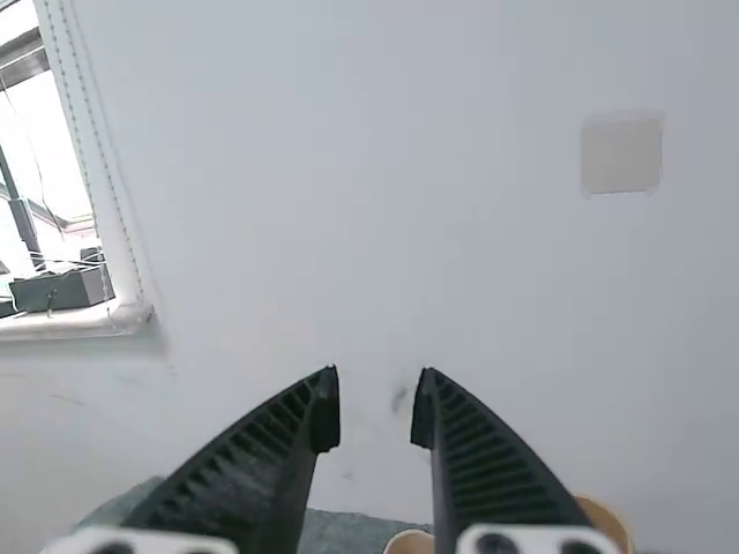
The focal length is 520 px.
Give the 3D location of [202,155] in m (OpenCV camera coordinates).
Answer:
(-0.172, -0.124, 0.557)

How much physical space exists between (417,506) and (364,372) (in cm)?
16.8

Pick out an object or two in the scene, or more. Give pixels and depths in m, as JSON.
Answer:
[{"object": "pale square plate", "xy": [622, 154], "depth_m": 0.412}]

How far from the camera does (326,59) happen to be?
1.561 feet

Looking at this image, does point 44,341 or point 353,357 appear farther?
point 44,341

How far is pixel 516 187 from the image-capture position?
1.467 ft

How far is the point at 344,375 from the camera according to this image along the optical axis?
57.6cm

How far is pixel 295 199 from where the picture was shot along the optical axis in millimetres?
531

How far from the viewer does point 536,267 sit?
0.46m

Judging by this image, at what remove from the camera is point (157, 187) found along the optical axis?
23.33 inches

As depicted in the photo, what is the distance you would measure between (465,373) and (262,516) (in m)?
0.46

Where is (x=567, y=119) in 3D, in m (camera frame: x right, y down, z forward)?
(0.161, -0.121, 0.419)

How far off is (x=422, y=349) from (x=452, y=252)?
0.11 metres

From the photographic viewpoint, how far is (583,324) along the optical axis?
459 mm

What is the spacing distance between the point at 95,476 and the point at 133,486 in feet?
0.26

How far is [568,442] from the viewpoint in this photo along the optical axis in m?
0.50

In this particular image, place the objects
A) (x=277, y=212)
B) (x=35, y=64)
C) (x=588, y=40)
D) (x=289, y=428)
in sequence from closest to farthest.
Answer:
(x=289, y=428) < (x=588, y=40) < (x=277, y=212) < (x=35, y=64)

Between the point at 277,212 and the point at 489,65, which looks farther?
the point at 277,212
